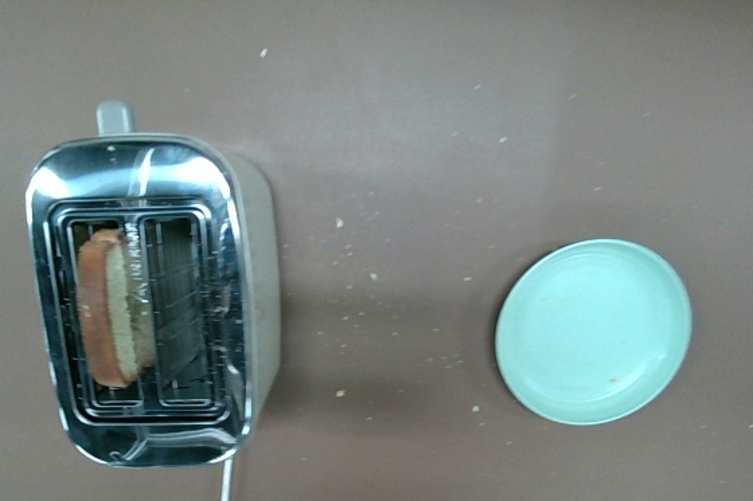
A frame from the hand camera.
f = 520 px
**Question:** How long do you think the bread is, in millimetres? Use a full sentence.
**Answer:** Based on the photo, the length of the bread is estimated at 109 mm.

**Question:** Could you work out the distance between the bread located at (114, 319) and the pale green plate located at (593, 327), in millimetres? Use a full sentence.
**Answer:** The bread located at (114, 319) and the pale green plate located at (593, 327) sit about 471 mm from each other.

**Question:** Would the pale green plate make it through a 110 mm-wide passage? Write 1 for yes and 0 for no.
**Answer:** 0

